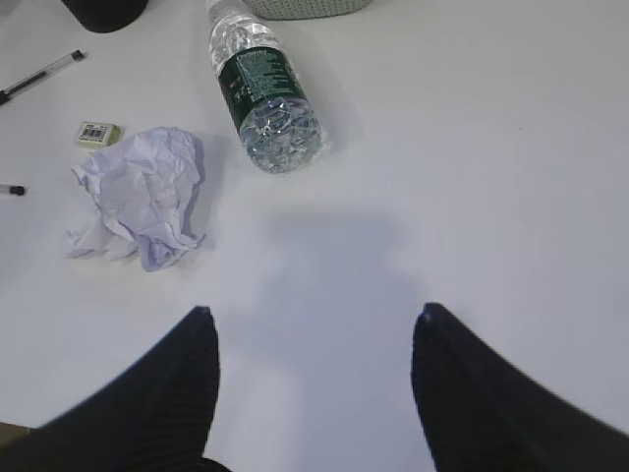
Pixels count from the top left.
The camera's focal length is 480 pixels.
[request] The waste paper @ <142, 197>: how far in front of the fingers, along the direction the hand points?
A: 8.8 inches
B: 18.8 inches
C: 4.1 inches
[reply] A
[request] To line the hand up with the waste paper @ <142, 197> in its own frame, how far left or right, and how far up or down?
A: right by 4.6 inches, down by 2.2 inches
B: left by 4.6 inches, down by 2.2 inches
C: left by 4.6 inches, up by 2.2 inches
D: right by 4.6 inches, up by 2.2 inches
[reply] B
